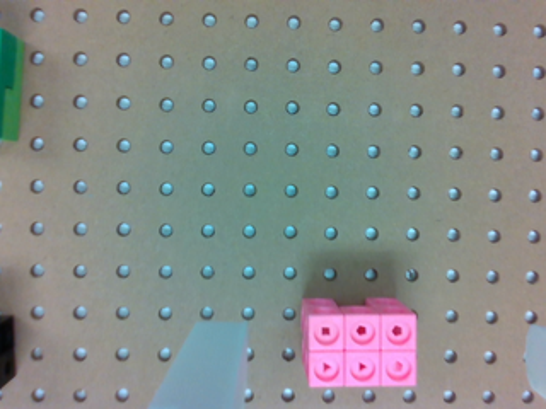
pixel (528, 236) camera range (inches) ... 12.3
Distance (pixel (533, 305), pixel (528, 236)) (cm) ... 4.2
